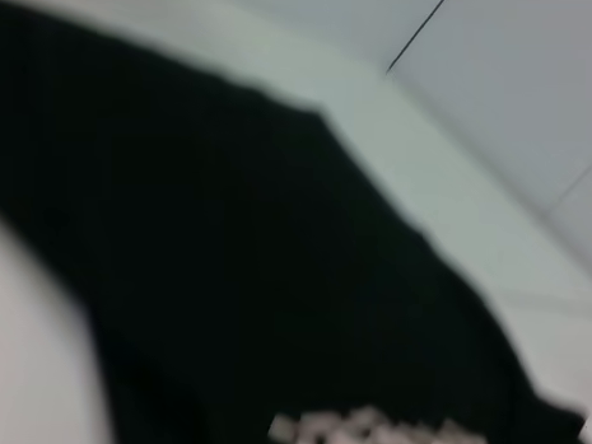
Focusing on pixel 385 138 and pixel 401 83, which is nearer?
pixel 385 138

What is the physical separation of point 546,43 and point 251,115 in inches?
24.42

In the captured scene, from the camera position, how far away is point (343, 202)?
28.40 inches

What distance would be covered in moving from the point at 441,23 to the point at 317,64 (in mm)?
336

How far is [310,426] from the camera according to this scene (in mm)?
428

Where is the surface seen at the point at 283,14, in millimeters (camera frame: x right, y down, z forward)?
(-20, -320, 1190)

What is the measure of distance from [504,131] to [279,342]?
835mm

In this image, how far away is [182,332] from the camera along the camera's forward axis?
0.423 meters

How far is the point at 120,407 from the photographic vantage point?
347 mm

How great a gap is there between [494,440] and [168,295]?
0.257 m

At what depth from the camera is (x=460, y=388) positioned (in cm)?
57.6

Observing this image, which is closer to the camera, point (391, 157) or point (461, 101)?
point (391, 157)

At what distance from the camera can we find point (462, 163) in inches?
45.10

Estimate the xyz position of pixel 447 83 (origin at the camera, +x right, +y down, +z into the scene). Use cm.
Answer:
(25.1, -23.1, 130.4)

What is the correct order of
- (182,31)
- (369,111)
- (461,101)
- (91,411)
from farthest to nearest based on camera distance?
(461,101) > (369,111) > (182,31) > (91,411)

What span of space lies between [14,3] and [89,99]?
0.128m

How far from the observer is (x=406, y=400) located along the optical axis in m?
0.516

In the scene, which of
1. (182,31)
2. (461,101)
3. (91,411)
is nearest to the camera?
(91,411)

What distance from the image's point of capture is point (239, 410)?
0.402 meters

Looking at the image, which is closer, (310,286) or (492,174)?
(310,286)

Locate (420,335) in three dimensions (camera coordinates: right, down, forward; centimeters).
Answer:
(9.5, 8.7, 60.4)

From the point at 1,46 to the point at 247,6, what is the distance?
0.610m

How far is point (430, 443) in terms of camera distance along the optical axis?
49.3 centimetres
